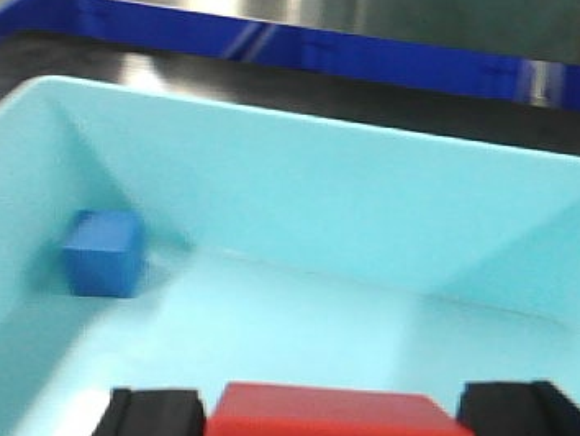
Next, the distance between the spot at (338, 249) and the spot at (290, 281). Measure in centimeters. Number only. 3.4
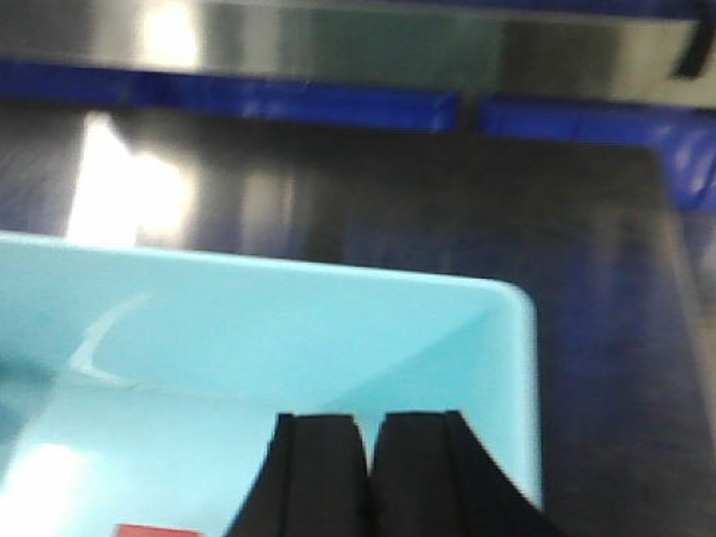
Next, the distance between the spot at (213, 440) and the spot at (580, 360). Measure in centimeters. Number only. 20.4
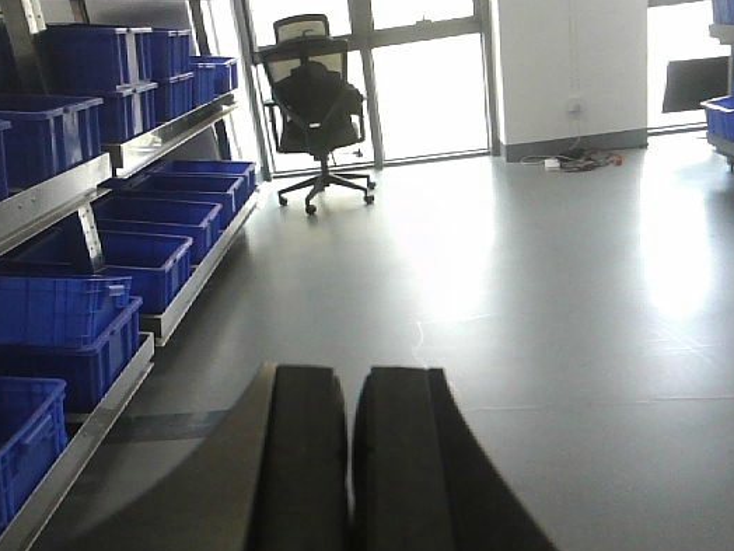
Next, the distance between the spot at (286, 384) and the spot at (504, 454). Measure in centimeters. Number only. 166.1
